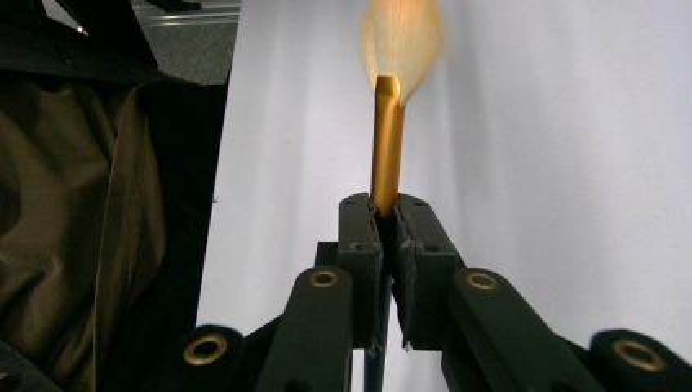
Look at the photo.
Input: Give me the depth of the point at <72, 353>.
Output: approximately 262 millimeters
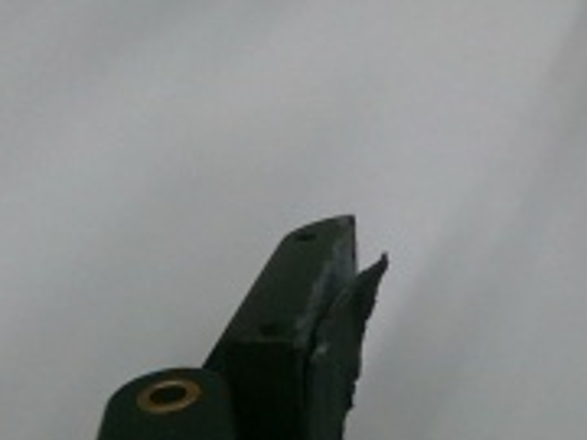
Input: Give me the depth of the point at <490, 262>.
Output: approximately 203 millimeters
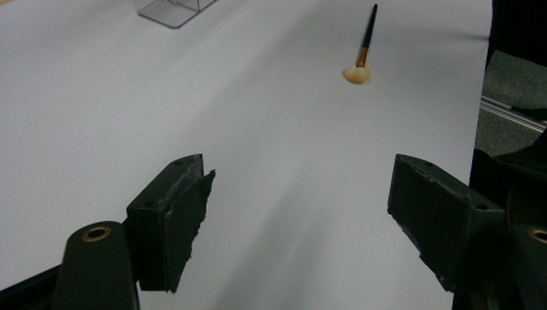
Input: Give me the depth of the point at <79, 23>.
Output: approximately 301 millimeters
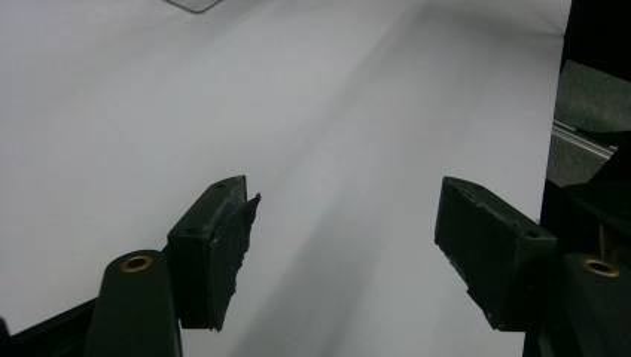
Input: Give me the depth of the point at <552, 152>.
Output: approximately 1155 millimeters
